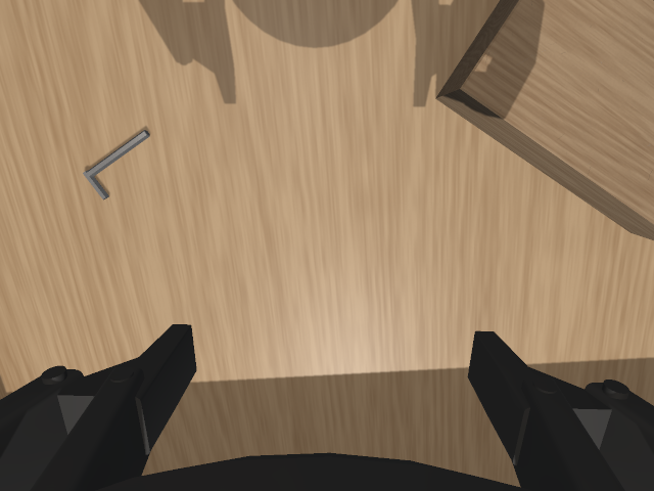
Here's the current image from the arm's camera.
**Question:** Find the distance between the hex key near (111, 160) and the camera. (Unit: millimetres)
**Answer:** 192

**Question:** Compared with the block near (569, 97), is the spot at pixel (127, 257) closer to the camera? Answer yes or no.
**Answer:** No.

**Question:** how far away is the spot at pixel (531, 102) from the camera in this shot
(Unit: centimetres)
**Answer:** 14.5

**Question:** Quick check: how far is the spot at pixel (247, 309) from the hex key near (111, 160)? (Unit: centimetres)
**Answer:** 10.7

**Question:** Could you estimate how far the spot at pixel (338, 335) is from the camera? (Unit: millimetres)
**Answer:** 220

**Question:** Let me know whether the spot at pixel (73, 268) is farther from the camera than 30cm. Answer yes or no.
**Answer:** No.

